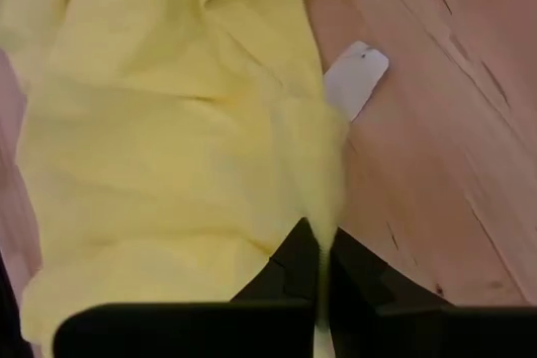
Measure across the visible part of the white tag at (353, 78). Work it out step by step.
Actual span ≈ 3.4 cm
Endpoints: (333, 62), (372, 92)
Span in pixels = √((372 - 333)² + (92 - 62)²) = 49 px
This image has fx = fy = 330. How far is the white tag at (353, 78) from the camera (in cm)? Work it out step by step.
Distance from the camera = focal length · actual span / span in pixels = 330 · 3.4 / 49 = 22.9 cm
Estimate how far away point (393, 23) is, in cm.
20.7
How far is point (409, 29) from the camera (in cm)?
20.4
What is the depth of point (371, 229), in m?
0.217
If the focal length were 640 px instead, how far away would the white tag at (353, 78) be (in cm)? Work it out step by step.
Distance from the camera = focal length · actual span / span in pixels = 640 · 3.4 / 49 = 44.4 cm
